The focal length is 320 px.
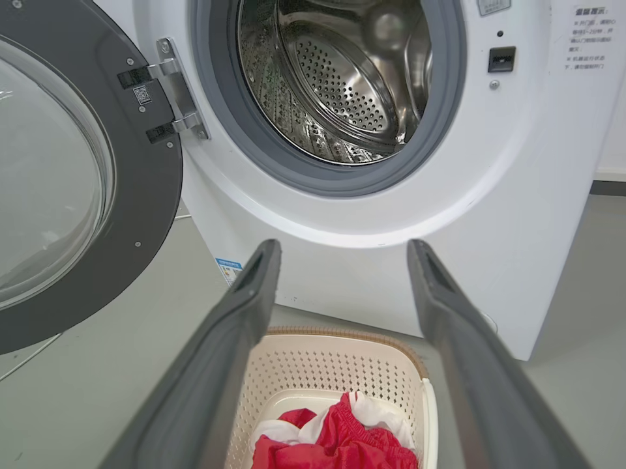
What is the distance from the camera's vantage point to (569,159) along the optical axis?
11.62 inches

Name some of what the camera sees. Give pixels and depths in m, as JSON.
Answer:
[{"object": "steel drum", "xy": [340, 79], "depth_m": 0.739}]

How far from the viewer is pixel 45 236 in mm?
408

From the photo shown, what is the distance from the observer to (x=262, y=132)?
1.686 feet

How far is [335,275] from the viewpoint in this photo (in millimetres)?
563

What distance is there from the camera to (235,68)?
0.470 metres

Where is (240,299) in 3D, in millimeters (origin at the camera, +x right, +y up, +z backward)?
(-19, -17, -87)

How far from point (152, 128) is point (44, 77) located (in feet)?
0.401

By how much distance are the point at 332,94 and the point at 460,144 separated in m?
0.489

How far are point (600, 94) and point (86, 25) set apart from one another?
0.525 meters

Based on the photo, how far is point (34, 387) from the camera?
731mm

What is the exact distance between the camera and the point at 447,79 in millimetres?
317

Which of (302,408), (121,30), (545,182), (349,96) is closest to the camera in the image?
(545,182)

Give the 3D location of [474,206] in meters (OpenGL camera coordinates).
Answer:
(0.190, 0.034, -0.370)

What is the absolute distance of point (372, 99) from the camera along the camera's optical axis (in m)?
0.734

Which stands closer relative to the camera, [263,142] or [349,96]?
[263,142]

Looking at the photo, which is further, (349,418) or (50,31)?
(349,418)

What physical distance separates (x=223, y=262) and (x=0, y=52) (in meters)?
0.453
